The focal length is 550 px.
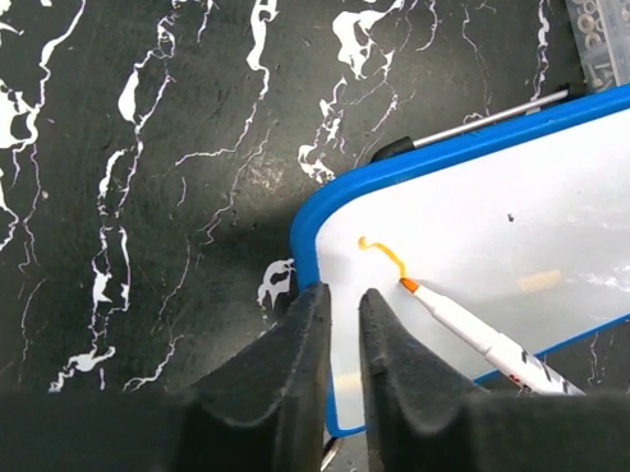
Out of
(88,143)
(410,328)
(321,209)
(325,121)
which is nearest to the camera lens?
(410,328)

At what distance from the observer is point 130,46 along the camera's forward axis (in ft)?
0.971

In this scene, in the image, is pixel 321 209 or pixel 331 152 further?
pixel 331 152

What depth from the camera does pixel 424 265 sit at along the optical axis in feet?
0.560

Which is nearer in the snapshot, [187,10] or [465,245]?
[465,245]

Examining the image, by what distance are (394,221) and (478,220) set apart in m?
0.031

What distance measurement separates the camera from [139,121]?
0.976ft

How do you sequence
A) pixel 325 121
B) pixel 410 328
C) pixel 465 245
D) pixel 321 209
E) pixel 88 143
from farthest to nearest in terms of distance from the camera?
pixel 325 121 → pixel 88 143 → pixel 465 245 → pixel 321 209 → pixel 410 328

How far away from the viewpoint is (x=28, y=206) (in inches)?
11.31

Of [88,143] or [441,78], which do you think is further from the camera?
[441,78]

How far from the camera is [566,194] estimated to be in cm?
17.0

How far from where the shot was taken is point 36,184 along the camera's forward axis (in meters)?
0.288

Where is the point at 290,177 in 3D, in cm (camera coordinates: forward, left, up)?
(31.5, 1.3, 3.3)

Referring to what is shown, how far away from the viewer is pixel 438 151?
0.451ft

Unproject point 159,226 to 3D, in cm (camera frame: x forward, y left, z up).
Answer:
(30.1, 8.3, 0.5)

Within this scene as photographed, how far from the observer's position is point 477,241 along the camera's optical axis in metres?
0.171

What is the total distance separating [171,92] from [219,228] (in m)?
0.078

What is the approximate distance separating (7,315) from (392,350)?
0.249m

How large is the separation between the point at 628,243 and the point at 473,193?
0.110m

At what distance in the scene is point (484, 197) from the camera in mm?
155

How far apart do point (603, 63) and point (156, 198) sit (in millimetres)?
286

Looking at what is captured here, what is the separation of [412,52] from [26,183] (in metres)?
0.225

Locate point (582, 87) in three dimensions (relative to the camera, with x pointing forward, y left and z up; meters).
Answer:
(0.354, -0.178, 0.099)
